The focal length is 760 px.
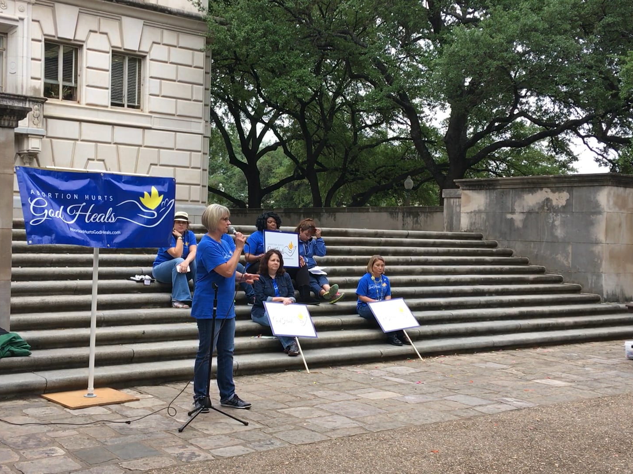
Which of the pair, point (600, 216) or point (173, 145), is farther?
point (173, 145)

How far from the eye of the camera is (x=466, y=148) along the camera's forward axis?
2707cm

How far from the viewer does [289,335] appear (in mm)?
9993

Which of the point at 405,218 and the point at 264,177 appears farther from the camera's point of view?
the point at 264,177

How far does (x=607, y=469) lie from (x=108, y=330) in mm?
6086

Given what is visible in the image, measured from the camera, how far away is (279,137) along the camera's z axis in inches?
1293

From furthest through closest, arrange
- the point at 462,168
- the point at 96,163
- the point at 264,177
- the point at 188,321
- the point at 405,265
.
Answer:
1. the point at 264,177
2. the point at 462,168
3. the point at 96,163
4. the point at 405,265
5. the point at 188,321

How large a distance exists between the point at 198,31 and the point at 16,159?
6.66 metres

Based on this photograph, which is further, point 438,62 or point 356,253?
point 438,62

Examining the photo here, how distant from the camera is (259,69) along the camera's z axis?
2534 cm

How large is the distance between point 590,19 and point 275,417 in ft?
64.8

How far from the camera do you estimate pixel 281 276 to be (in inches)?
436

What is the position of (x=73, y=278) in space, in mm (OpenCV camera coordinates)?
(-3582, 612, 11016)

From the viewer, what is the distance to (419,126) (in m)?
27.4

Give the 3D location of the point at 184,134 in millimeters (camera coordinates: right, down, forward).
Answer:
(-3859, -3008, 22036)

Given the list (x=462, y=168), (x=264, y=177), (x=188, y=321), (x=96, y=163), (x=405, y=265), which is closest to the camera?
(x=188, y=321)

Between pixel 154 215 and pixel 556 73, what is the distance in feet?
53.6

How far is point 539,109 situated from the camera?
80.4ft

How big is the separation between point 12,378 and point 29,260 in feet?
12.4

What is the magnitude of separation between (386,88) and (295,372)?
53.7 feet

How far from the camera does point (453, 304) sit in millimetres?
13647

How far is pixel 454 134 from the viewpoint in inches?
1066

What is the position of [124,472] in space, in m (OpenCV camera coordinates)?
(-1.38, 1.70, 5.41)
